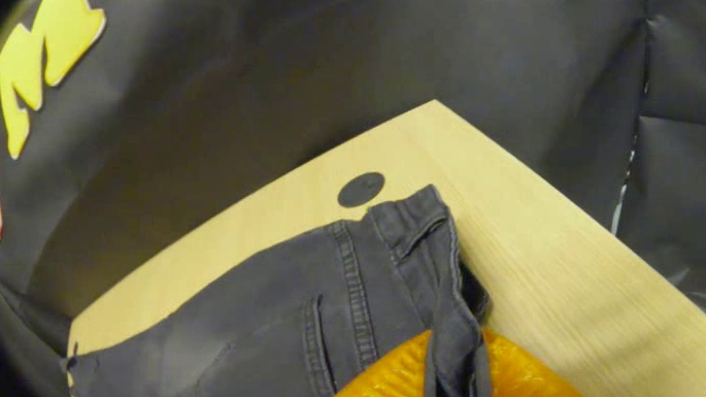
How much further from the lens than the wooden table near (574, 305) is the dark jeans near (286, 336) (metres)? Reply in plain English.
It's 0.076 m deeper.
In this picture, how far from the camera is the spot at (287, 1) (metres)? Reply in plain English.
0.321 m from the camera.
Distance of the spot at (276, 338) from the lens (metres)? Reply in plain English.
Roughly 0.203 m.
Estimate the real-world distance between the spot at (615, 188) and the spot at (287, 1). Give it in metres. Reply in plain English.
Best guess: 0.719 m.
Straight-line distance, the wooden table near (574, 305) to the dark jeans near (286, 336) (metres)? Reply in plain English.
Roughly 0.175 m.
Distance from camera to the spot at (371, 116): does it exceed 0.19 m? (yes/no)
Yes.
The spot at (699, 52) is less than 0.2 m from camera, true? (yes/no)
No.
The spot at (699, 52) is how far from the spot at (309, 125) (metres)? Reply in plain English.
I get 0.609 m.
